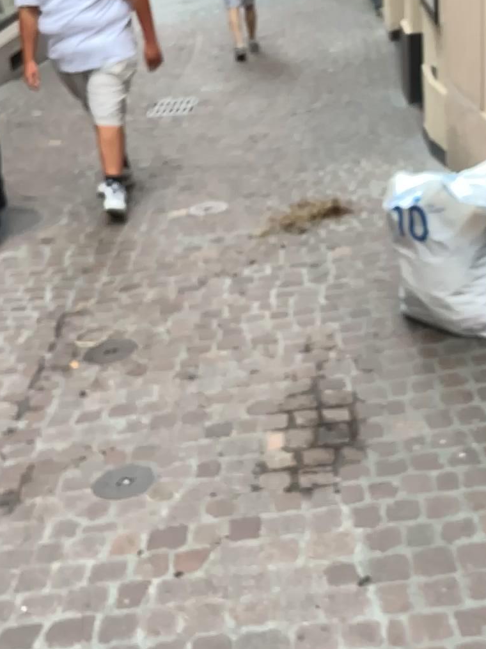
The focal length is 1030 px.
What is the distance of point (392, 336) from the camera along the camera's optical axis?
3622 mm

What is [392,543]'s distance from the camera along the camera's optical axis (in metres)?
2.57

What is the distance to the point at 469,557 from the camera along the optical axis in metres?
2.47

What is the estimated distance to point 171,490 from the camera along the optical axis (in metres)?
2.95

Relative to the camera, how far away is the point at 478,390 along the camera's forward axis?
3.20 m

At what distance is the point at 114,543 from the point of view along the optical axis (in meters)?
2.76

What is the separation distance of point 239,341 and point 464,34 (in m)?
1.99

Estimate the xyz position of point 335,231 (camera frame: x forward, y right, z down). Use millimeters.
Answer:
(4742, 425, -429)

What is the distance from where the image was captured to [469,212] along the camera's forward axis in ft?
10.8

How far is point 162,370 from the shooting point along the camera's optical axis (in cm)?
369

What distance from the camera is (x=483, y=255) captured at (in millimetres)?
3413

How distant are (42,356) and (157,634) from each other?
1748 millimetres

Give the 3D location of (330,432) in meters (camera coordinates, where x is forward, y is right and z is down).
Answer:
(3.11, 0.26, 0.33)

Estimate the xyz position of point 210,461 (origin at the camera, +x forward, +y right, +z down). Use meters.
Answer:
(3.07, -0.09, 0.40)
